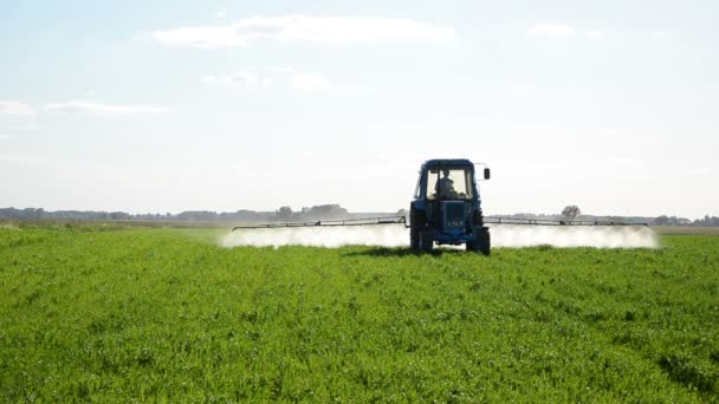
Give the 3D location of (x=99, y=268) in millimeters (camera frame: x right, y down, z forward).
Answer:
(-8911, 2294, 24750)

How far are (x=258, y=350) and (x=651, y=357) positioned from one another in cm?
661

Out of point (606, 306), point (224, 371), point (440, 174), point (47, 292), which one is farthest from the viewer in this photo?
point (440, 174)

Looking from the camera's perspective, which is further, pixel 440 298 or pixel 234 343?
pixel 440 298

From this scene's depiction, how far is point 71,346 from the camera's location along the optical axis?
12.8m

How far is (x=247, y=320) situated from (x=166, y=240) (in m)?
27.9

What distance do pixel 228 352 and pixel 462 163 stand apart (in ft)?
59.0

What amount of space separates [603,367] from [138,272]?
16.1 metres

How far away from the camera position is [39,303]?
17.7m

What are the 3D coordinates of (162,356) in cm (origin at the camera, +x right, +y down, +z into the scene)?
(-318, 249, 1163)

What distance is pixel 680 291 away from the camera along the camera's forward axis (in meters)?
18.4

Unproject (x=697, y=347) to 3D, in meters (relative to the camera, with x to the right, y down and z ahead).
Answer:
(5.87, 2.54, 12.53)

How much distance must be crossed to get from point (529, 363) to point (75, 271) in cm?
1758

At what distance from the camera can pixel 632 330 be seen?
13742mm

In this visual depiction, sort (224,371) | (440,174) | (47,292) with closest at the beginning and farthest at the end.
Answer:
1. (224,371)
2. (47,292)
3. (440,174)

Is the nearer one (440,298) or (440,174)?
(440,298)

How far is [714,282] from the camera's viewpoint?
66.1 ft

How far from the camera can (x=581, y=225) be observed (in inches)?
1403

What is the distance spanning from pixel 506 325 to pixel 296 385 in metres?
5.40

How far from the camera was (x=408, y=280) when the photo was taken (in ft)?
64.9

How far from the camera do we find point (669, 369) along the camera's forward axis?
1157 cm

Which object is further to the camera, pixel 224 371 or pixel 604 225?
pixel 604 225

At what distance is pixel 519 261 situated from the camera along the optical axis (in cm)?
2581
